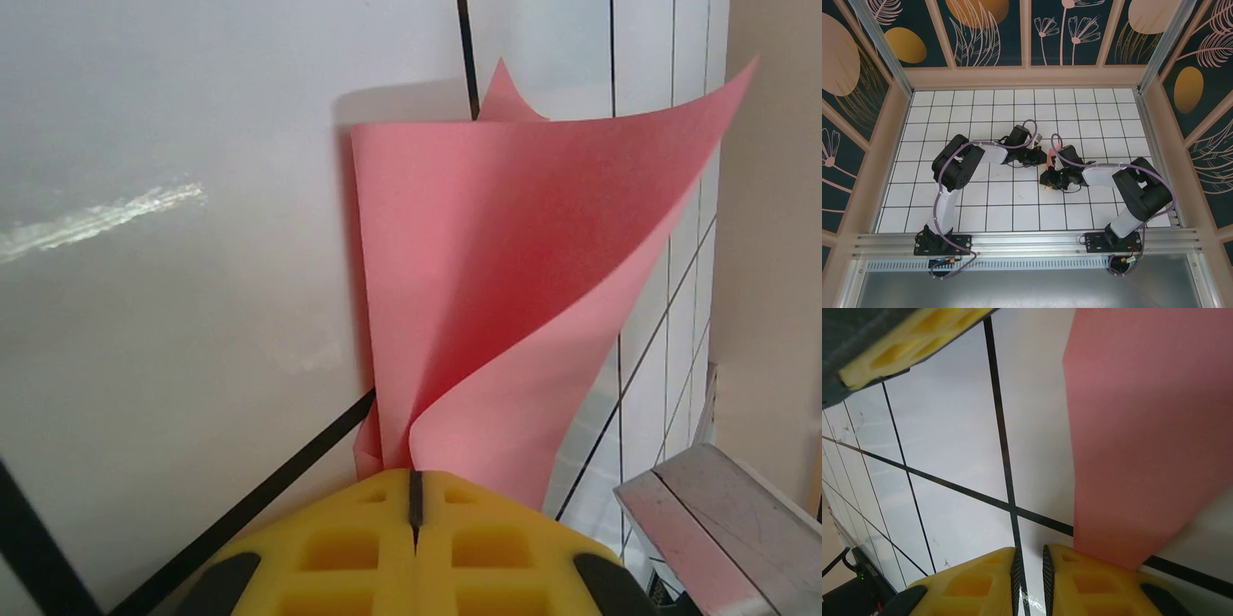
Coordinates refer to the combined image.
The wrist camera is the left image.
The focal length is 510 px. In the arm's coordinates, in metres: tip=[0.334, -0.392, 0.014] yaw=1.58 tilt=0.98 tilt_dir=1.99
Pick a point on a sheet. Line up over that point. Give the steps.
Sheet: pixel (514, 295)
Spot straight below the gripper: (384, 484)
Error right in the picture ~ 0.022 m
Error up in the picture ~ 0.036 m
Picture right, in the arm's axes = (cos(yaw), sin(yaw)) = (cos(1.58), sin(1.58)) = (-0.009, 1.000)
Picture up, in the arm's axes = (-sin(yaw), cos(yaw)) = (-1.000, -0.009)
Move = error right * picture right + error up * picture up = 0.022 * (-0.009, 1.000) + 0.036 * (-1.000, -0.009) = (-0.036, 0.022) m
Goal = tip + move = (0.334, -0.392) + (-0.036, 0.022) = (0.298, -0.370) m
Distance to move = sqrt((-0.036)**2 + 0.022**2) = 0.042 m
Lined up before moving (within 0.02 m)? 0.042 >= 0.02, so no
